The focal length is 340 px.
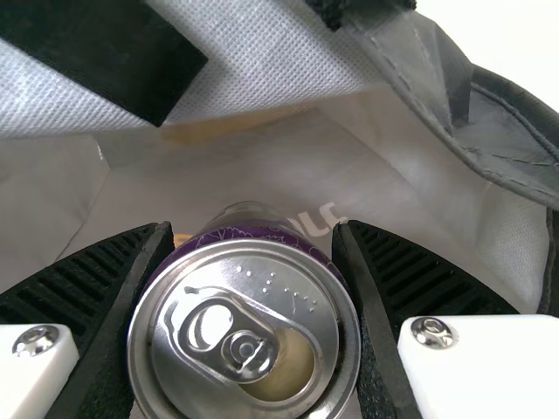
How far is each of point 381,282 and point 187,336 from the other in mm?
48

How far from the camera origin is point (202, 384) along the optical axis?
79mm

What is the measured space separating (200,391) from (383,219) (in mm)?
286

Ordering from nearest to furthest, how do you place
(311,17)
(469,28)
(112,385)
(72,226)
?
(112,385)
(311,17)
(469,28)
(72,226)

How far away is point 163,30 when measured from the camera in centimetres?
8.2

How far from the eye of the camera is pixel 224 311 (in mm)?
79

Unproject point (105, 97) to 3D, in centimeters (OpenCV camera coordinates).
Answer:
(-4.4, -2.8, 8.5)

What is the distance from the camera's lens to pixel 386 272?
8.8cm

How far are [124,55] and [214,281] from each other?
0.058 m

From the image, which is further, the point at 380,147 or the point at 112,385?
the point at 380,147

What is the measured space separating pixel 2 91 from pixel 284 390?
10.8 centimetres

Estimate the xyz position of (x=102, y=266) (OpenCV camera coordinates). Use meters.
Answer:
(-0.047, 0.015, 0.090)

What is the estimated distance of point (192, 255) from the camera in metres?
0.082

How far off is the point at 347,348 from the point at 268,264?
0.028 m

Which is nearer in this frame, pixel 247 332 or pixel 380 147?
pixel 247 332

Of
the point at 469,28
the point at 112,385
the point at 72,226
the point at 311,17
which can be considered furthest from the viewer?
the point at 72,226

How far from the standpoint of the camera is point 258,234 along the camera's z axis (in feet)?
0.281

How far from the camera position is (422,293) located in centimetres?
8.1

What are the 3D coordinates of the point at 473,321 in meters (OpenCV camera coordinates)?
(0.037, 0.022, 0.066)

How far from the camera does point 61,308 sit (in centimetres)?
7.4

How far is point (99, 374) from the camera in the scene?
0.210 ft

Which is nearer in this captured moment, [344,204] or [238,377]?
[238,377]
